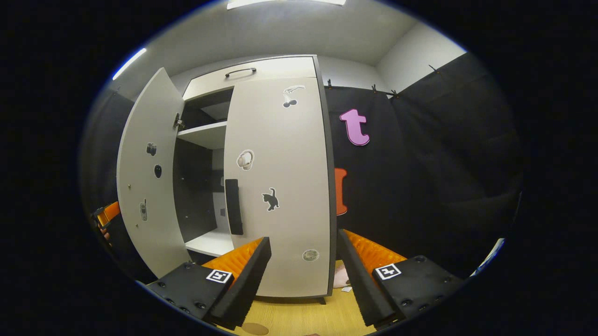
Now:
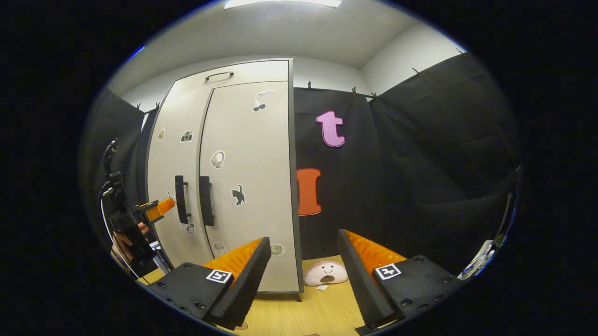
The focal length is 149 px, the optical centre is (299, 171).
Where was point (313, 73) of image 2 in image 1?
[330, 71]
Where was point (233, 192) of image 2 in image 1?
[265, 196]
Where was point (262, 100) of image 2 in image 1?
[292, 95]
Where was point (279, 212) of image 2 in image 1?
[315, 216]
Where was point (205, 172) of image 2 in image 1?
[232, 175]
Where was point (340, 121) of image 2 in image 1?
[363, 119]
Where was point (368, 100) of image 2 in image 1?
[388, 97]
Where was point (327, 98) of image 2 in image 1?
[348, 96]
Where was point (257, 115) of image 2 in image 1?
[287, 111]
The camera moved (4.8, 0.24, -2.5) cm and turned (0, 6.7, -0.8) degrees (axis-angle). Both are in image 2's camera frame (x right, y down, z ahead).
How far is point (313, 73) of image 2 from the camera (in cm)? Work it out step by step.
Same point in image 1: (330, 71)
Lens distortion: too large to triangulate
Depth by eye ~ 144.1 cm
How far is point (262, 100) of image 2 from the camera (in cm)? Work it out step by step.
Same point in image 1: (292, 95)
Lens distortion: too large to triangulate
Depth by eye ~ 37.8 cm
